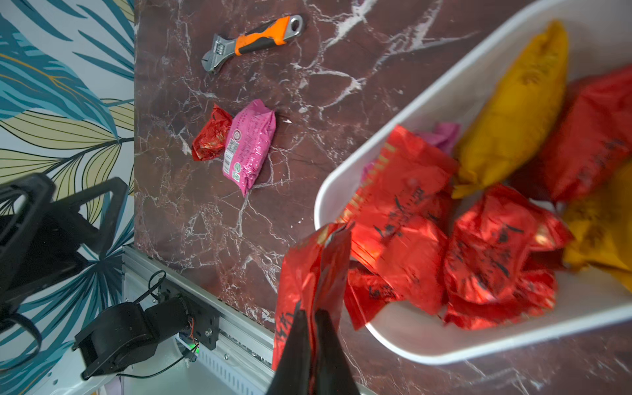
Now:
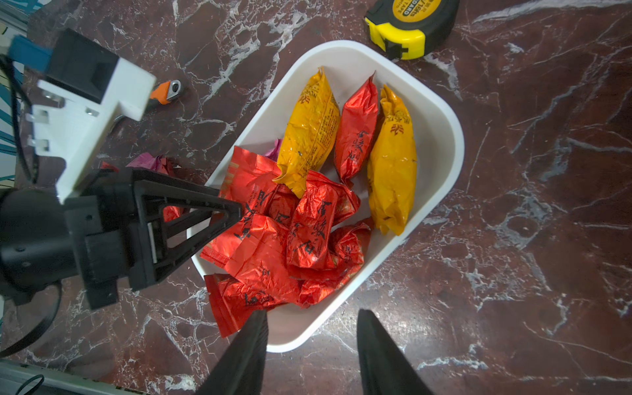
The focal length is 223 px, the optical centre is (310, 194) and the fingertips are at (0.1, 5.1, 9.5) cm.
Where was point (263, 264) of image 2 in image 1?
[416, 272]
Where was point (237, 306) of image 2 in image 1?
[363, 298]
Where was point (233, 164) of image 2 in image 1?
[389, 147]
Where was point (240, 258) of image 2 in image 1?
[389, 259]
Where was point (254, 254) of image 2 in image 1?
[405, 259]
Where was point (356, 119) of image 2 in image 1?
[603, 118]
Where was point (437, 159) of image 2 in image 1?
out of view
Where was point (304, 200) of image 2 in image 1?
[473, 213]
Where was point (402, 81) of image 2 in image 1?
out of view
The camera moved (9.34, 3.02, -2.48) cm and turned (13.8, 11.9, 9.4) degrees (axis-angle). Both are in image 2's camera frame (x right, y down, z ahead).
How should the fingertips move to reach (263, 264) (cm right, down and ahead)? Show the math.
Match in image 1: (416, 272)
Lens distortion: small
Corrected for the turn = (416, 272) rotated by (-13.8, -11.9, -9.4) degrees = (387, 313)
Parallax in x = 387 - 263 = 124 px
Pixels from centre = 387 - 310 = 77 px
Depth = (focal length · move right - pixels from centre · move ahead) / parallax = (223 · 9.34 - 77 · (-2.48)) / 124 = (2082.82 - (-190.96)) / 124 = 2273.78 / 124 = 18.3 cm
Right of the camera ≈ -3.8 cm
Down from the camera ≈ 5.3 cm
Offset = (right, down, depth) - fingertips = (-3.8, 5.3, 18.3) - (0.1, 5.1, 9.5) = (-3.9, 0.2, 8.8) cm
Would closing now pinch that exact spot? no
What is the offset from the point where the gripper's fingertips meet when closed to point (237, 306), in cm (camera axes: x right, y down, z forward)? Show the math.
Match in image 1: (363, 298)
Lens distortion: small
Corrected for the turn = (363, 298) rotated by (-13.8, -11.9, -9.4) degrees = (343, 359)
Parallax in x = 343 - 237 = 106 px
Pixels from centre = 343 - 310 = 33 px
Depth = (focal length · move right - pixels from centre · move ahead) / parallax = (223 · 9.34 - 33 · (-2.48)) / 106 = (2082.82 - (-81.84)) / 106 = 2164.66 / 106 = 20.4 cm
Right of the camera ≈ -6.7 cm
Down from the camera ≈ 9.6 cm
Offset = (right, down, depth) - fingertips = (-6.7, 9.6, 20.4) - (0.1, 5.1, 9.5) = (-6.8, 4.5, 10.9) cm
Would closing now pinch that exact spot? no
